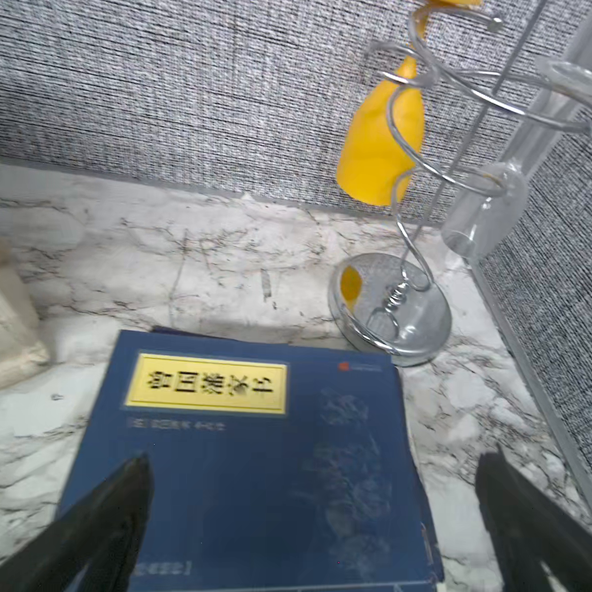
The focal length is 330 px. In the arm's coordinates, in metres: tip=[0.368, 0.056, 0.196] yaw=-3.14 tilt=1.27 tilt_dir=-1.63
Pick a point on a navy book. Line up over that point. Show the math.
Navy book: pixel (291, 502)
Where the gripper would land: (273, 560)
Offset right in the picture ≈ 0.007 m
Offset up in the picture ≈ 0.026 m
Picture right, in the arm's axes = (cos(yaw), sin(yaw)) = (cos(-3.14), sin(-3.14)) = (-1.000, -0.002)
Picture up, in the arm's axes = (-sin(yaw), cos(yaw)) = (0.002, -1.000)
Move = offset right × picture right + offset up × picture up = 0.007 × (-1.000, -0.002) + 0.026 × (0.002, -1.000) = (-0.007, -0.026) m
Goal = tip + move = (0.368, 0.056) + (-0.007, -0.026) = (0.361, 0.030) m
Length of the move = √((-0.007)² + (-0.026)²) = 0.027 m
Lined up before moving (within 0.02 m)? 0.027 ≥ 0.02, so no
